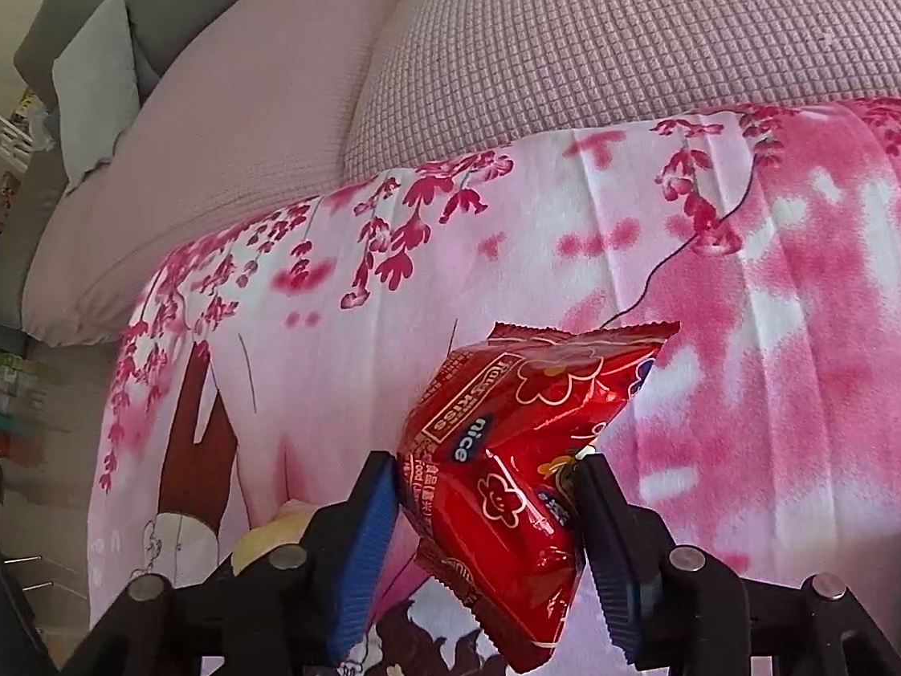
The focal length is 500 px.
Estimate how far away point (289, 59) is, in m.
0.44
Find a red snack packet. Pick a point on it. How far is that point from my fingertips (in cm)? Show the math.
Where the fingertips would meet: pixel (485, 471), depth ≈ 12.9 cm
Red snack packet: pixel (513, 451), depth ≈ 9.3 cm
Ahead = object depth - fingertip depth = 9.3 - 12.9 = -3.6 cm
Right of the fingertips ≈ 0.5 cm
Down from the fingertips ≈ -1.4 cm
Distance = √(ahead² + right² + down²) = √((-3.6)² + 0.5² + (-1.4)²) = 3.9 cm
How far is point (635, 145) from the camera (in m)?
0.19
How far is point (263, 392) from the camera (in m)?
0.24
